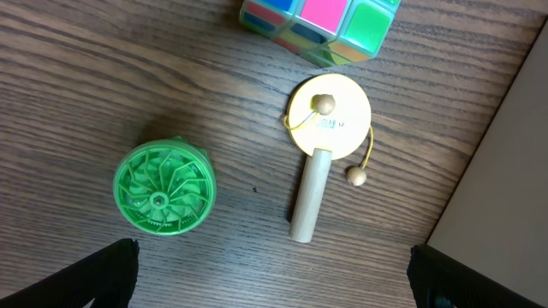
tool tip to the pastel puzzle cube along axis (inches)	1.7
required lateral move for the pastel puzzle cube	right
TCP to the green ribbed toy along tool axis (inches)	1.9
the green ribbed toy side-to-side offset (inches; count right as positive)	-2.2
